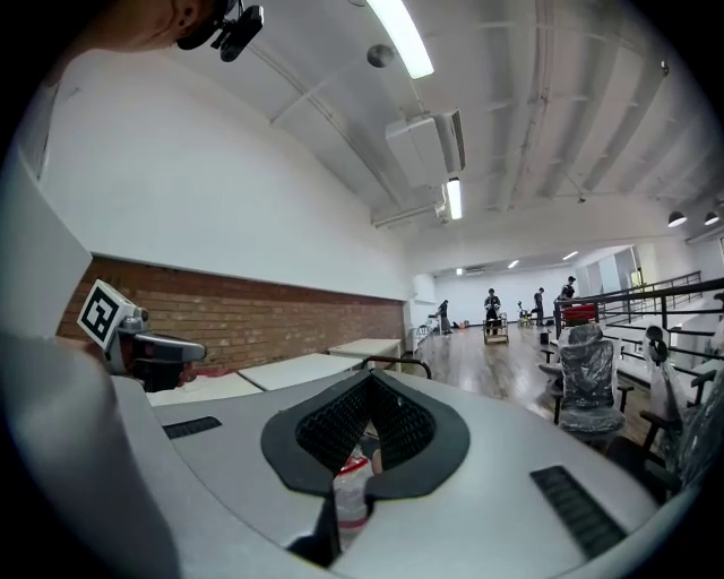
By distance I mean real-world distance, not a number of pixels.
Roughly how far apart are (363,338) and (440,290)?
15.233 ft

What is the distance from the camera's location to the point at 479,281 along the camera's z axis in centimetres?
553.4

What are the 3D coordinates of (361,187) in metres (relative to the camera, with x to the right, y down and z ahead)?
(-0.118, -1.616, 2.478)

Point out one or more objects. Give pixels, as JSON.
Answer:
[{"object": "jug", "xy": [352, 487]}, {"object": "hall", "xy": [494, 307]}]

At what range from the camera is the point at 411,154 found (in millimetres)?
1514

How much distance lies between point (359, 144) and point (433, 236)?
293.1 cm

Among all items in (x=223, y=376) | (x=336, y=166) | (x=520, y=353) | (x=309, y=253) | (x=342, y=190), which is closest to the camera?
(x=223, y=376)

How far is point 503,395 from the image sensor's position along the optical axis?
1.53 metres

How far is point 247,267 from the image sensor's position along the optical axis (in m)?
1.08

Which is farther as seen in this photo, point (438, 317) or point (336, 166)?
point (438, 317)

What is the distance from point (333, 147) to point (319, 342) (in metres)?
2.31

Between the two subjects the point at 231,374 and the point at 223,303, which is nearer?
the point at 231,374

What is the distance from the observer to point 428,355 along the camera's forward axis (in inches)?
149.43

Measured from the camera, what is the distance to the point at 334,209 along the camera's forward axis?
2.06 metres

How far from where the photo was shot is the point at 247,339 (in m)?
1.11

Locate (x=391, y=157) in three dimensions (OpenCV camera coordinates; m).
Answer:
(0.335, -1.906, 2.116)

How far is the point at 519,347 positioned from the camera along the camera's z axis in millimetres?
3079

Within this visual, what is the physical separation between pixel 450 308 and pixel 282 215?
240.08 inches
